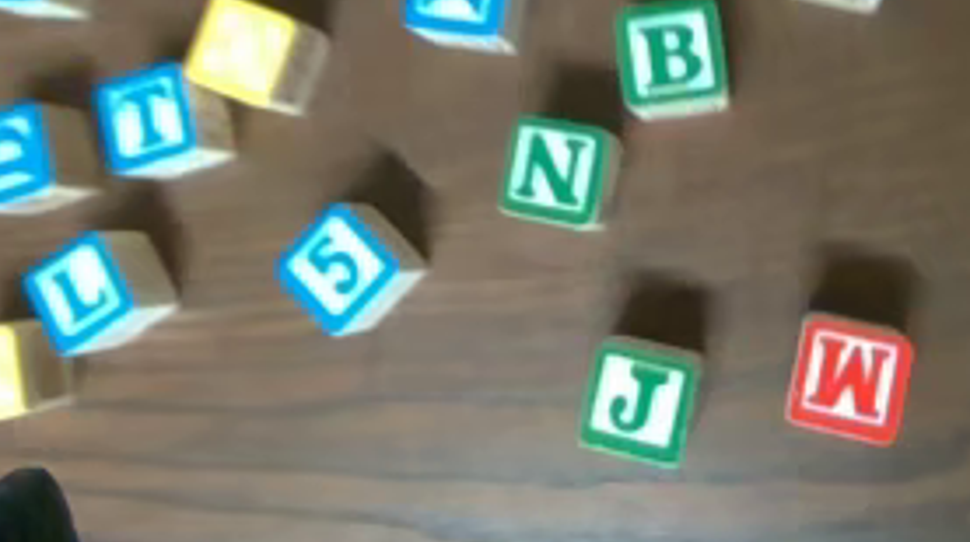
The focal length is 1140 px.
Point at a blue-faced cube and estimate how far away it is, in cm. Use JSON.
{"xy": [351, 264], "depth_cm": 34.7}
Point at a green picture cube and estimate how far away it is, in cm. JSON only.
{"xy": [639, 403], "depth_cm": 32.7}
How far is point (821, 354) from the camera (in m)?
0.319
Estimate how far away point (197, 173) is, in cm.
39.2
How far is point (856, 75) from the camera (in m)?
0.355
